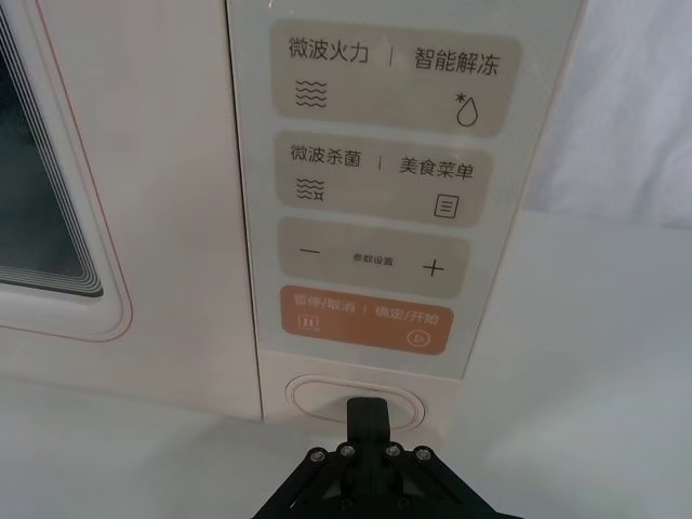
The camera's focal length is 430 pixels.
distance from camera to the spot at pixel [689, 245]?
Looks like 377 millimetres.
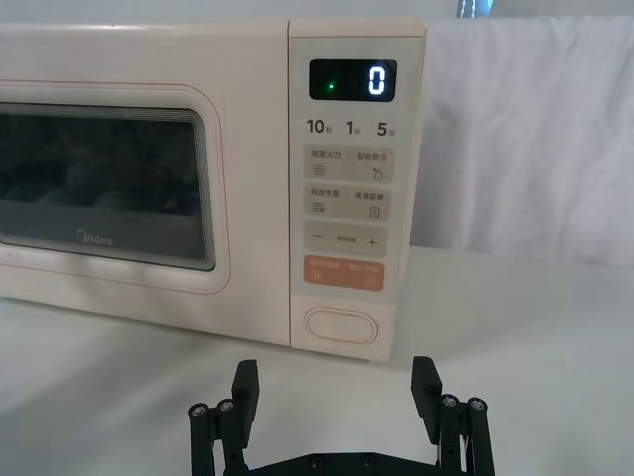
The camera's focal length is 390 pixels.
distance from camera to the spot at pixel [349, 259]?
Looks like 278 millimetres.
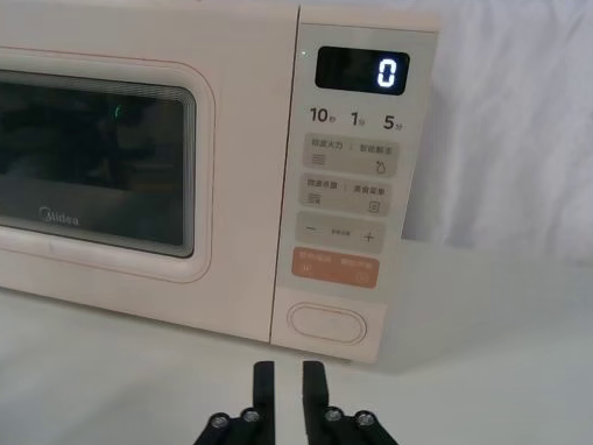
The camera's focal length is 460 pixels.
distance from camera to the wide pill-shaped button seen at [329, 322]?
Looks like 335 millimetres.
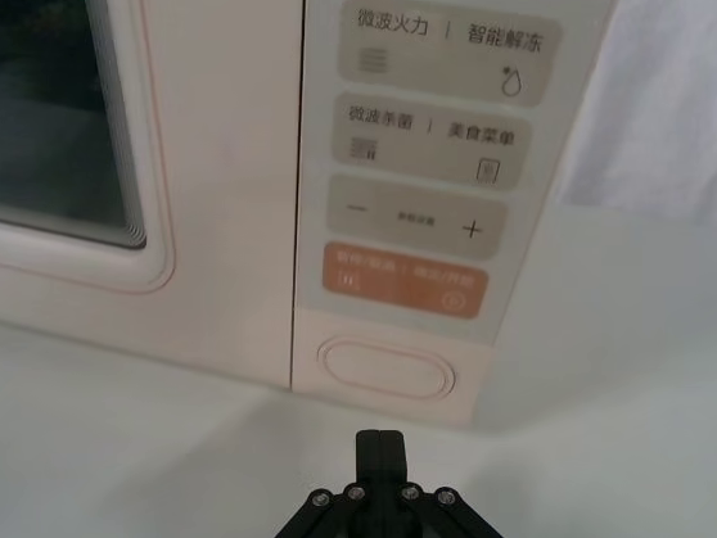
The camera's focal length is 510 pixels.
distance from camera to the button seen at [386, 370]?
Looks like 211 millimetres.
